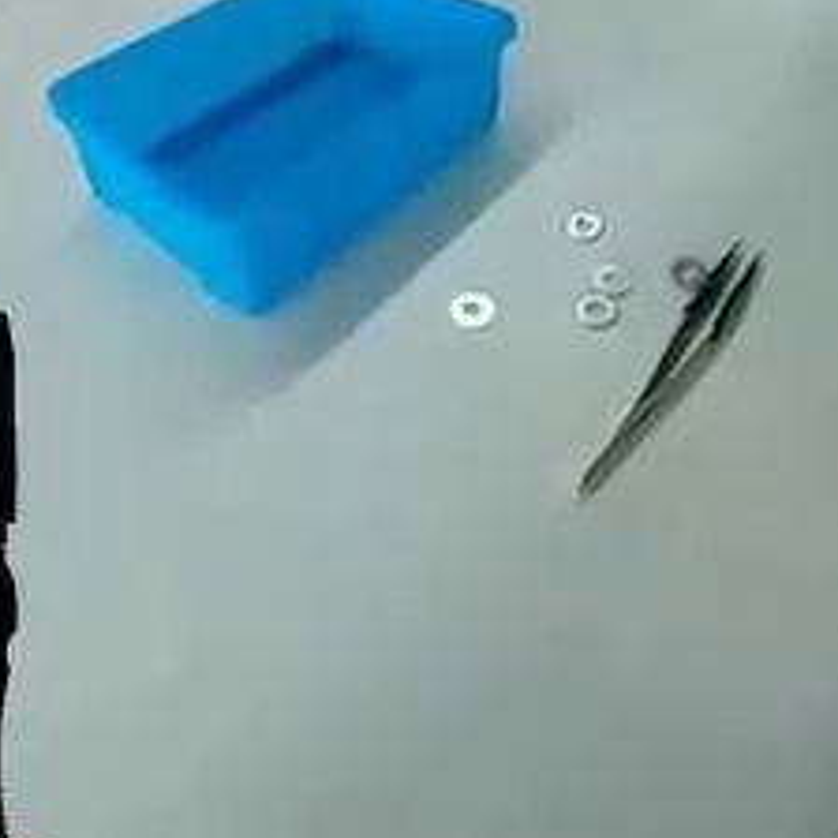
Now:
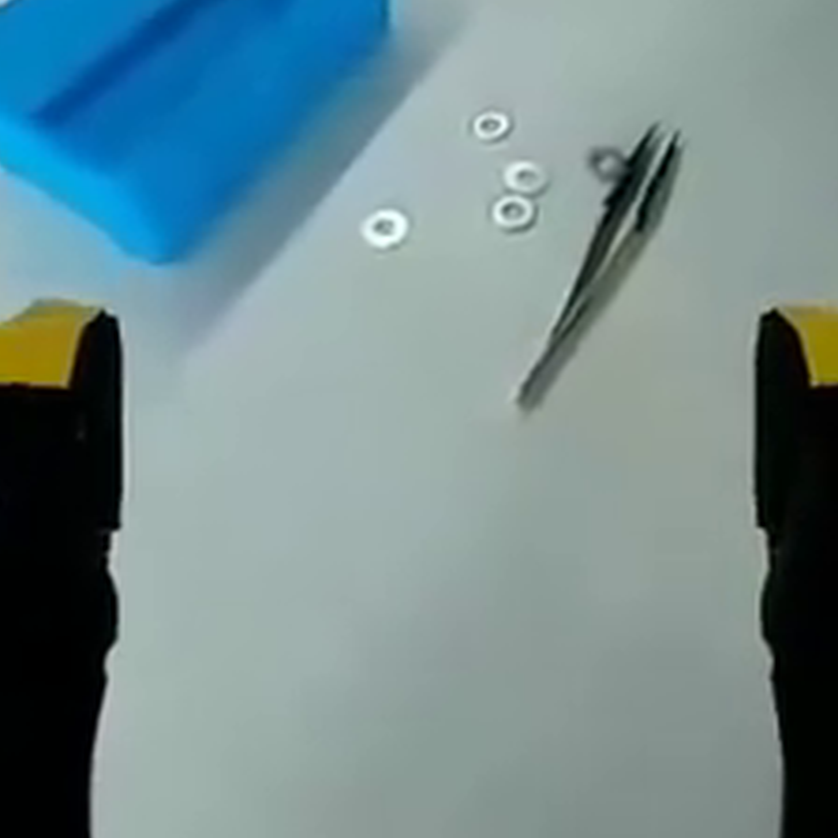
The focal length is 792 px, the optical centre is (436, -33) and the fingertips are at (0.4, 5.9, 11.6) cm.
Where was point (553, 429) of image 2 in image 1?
[615, 514]
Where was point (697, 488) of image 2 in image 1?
[740, 584]
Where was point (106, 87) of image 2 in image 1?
[215, 138]
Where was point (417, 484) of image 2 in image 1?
[475, 551]
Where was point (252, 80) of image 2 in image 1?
[361, 153]
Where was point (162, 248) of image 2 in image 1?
[255, 299]
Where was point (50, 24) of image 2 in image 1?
[167, 70]
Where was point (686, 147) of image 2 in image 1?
[766, 266]
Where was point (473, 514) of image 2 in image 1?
[525, 584]
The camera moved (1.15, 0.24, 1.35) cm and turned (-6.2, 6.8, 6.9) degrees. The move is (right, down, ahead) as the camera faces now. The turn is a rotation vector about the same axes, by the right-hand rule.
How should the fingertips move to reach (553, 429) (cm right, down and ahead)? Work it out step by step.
In image 1: (615, 514)
Lens distortion: too large to triangulate
Depth by eye ≈ 18.9 cm
Right of the camera ≈ 3.2 cm
Down from the camera ≈ 12.7 cm
From the fingertips = (right, down, depth) − fingertips = (3.2, 12.7, 18.9) − (0.4, 5.9, 11.6) = (2.8, 6.8, 7.3) cm
Is that point where the fingertips would close? no
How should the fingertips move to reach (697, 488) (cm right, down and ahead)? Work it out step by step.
In image 1: (740, 584)
Lens distortion: too large to triangulate
Depth by eye ≈ 16.8 cm
Right of the camera ≈ 6.9 cm
Down from the camera ≈ 13.8 cm
From the fingertips = (right, down, depth) − fingertips = (6.9, 13.8, 16.8) − (0.4, 5.9, 11.6) = (6.5, 7.9, 5.2) cm
Is that point where the fingertips would close? no
